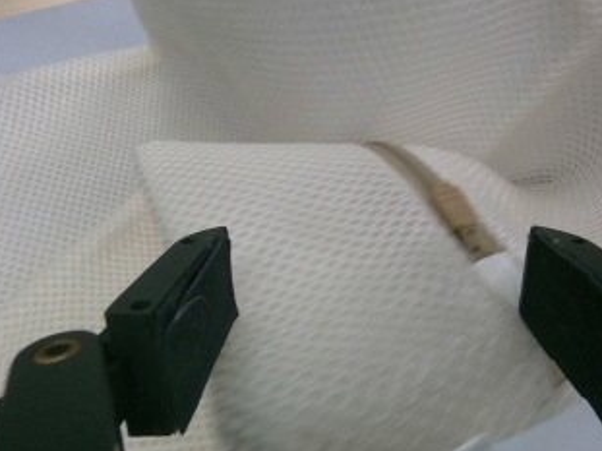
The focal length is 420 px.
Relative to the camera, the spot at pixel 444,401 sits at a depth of nine centimetres.
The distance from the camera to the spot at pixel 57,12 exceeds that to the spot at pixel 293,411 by twenty-three centimetres.
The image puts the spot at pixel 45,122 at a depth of twenty-four centimetres.
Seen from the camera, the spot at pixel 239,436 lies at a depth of nine centimetres.
